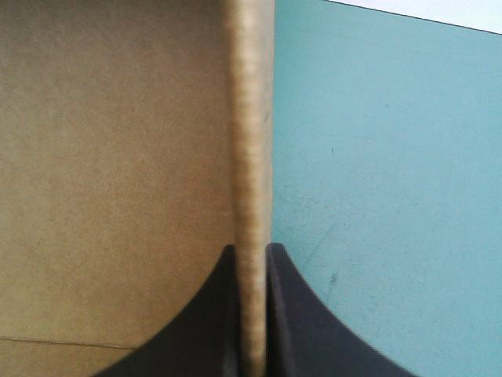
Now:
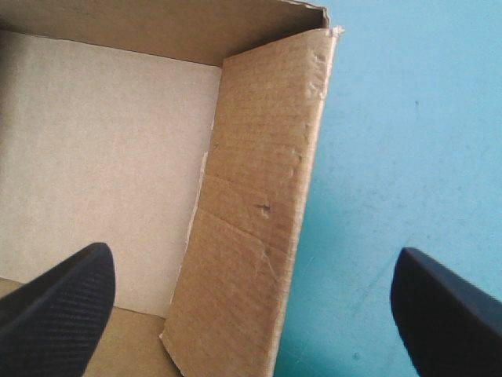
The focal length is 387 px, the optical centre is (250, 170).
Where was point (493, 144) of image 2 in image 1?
[377, 171]
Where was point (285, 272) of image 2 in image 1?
[249, 196]
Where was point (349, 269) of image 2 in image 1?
[298, 245]
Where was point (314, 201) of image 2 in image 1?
[276, 205]
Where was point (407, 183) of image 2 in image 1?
[330, 193]
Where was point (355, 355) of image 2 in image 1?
hidden
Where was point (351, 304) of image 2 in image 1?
[299, 266]
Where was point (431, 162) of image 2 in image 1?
[343, 181]
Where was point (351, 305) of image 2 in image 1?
[299, 267]
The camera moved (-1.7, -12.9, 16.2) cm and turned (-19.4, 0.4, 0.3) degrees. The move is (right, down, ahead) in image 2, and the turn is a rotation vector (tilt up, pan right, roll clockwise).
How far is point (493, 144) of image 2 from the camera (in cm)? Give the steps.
Same point in image 1: (377, 171)
Lens distortion: small
Without the rotation = (377, 171) rotated by (19.4, -0.4, -0.3) degrees = (381, 34)
Parallax in x = 381 - 493 = -112 px
Pixels from centre = 381 - 250 = 131 px
Depth = (focal length × move right - pixels from centre × move ahead) / parallax = (387 × (-1.7) - 131 × 16.2) / (-112) = (-657.9 - 2122.2) / (-112) = -2780.1 / (-112) = 24.8 cm
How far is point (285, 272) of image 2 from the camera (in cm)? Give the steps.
Same point in image 1: (249, 196)
Lens distortion: small
Without the rotation = (249, 196) rotated by (19.4, -0.4, -0.3) degrees = (246, 62)
Parallax in y = 62 - 272 = -210 px
Pixels from centre = 62 - 170 = -108 px
Depth = (focal length × move down - pixels from centre × move ahead) / parallax = (387 × (-12.9) - (-108) × 16.2) / (-210) = (-4992.3 - (-1749.6)) / (-210) = -3242.7 / (-210) = 15.4 cm
